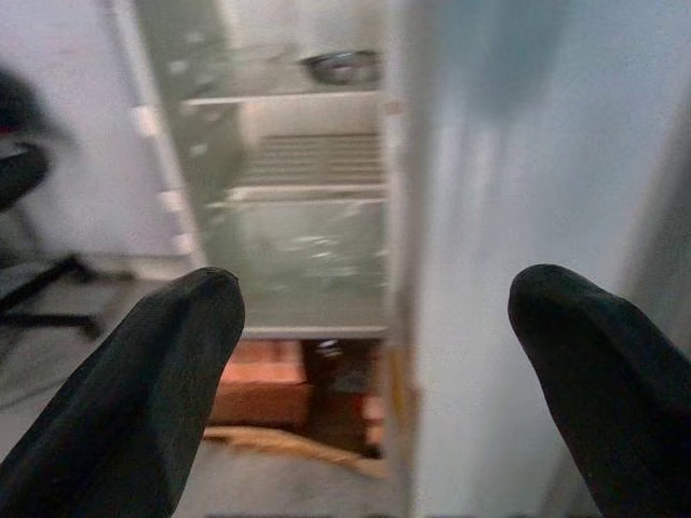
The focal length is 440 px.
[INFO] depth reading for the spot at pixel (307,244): 84 cm
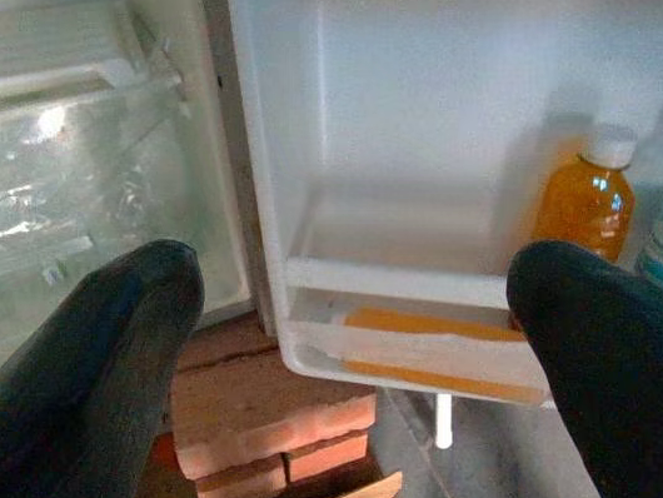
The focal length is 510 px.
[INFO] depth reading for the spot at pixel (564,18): 31 cm
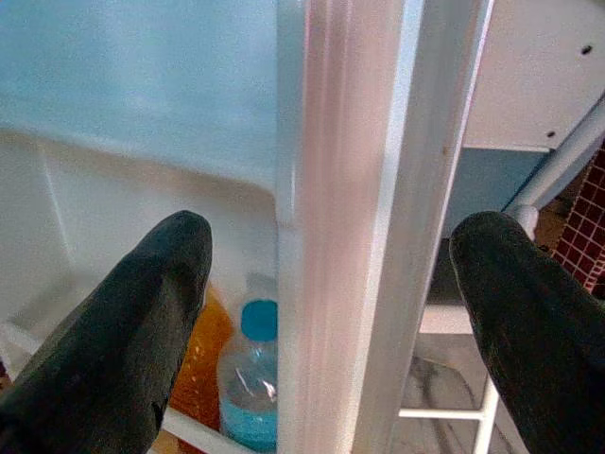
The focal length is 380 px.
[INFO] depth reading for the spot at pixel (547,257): 8 cm
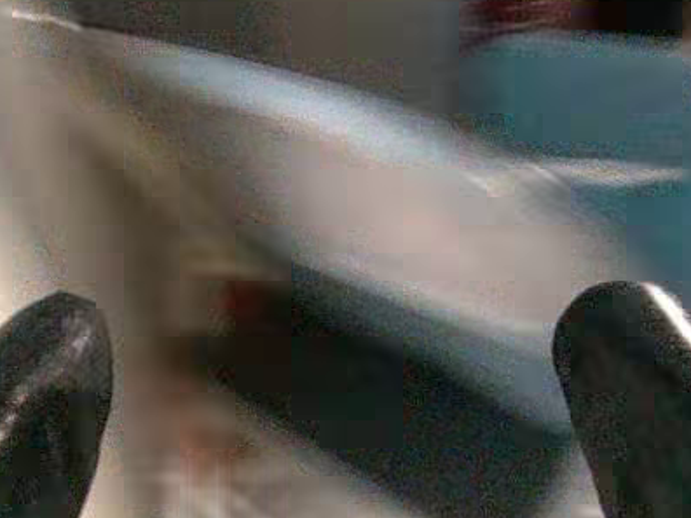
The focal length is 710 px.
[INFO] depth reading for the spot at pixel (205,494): 79 cm
